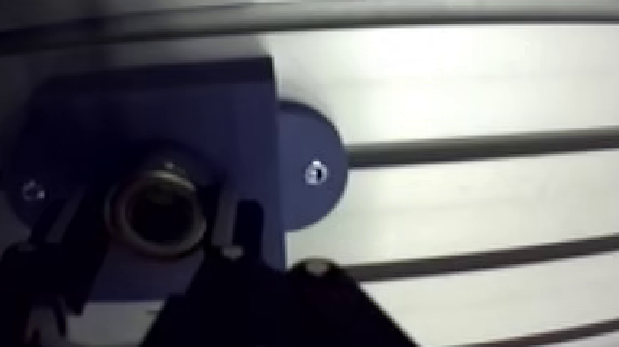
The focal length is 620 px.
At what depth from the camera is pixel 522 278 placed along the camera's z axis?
247 mm

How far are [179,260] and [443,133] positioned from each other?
99 mm

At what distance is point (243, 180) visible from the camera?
0.185m

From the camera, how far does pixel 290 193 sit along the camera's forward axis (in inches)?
8.07

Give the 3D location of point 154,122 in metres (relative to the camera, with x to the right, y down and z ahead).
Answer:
(-0.044, -0.015, 0.175)

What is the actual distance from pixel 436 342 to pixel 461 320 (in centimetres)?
1.5

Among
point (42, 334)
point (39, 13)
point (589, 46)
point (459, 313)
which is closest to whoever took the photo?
point (42, 334)

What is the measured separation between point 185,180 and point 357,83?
0.066 m

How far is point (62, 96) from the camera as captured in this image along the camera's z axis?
0.171m

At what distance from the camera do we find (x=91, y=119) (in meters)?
0.173

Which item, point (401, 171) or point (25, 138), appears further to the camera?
point (401, 171)

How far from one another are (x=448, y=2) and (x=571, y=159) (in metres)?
0.079

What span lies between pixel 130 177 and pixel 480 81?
0.389 ft

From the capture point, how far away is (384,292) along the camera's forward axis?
0.797 feet

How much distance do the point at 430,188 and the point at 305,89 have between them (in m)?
0.060

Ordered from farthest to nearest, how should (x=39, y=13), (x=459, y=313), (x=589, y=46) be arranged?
(x=459, y=313)
(x=589, y=46)
(x=39, y=13)

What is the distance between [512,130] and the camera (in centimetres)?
21.5

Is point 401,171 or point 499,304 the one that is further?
point 499,304

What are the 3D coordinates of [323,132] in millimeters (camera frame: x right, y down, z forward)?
(4, -13, 200)

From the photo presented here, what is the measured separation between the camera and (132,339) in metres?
0.243

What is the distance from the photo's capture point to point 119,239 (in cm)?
17.3

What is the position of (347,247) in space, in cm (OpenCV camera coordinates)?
(1.4, 2.7, 23.0)

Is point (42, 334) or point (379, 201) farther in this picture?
point (379, 201)
